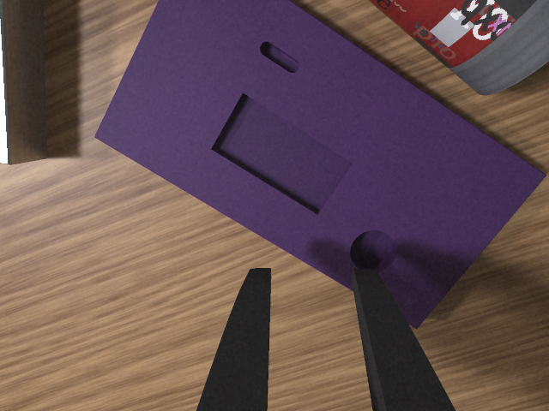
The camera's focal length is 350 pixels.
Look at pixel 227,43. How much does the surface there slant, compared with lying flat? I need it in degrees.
0

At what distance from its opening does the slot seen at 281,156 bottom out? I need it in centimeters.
0.4

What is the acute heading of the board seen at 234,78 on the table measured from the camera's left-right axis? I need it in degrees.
32

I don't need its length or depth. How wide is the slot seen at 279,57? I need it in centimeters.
0.5

